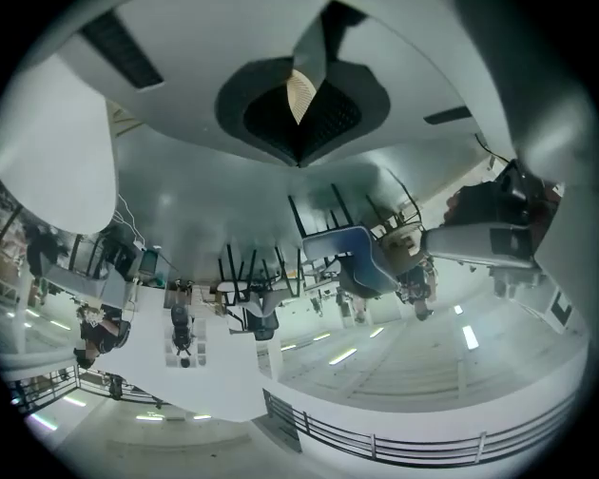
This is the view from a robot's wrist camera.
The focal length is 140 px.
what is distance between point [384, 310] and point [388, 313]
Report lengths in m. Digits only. 0.18
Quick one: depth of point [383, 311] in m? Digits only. 4.75
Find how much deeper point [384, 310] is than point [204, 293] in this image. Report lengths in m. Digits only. 1.80
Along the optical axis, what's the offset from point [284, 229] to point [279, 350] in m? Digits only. 1.51
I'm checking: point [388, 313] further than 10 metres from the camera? No.
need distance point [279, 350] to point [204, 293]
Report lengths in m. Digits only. 2.27
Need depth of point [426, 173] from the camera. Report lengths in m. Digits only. 1.07
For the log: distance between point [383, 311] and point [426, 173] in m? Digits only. 5.38
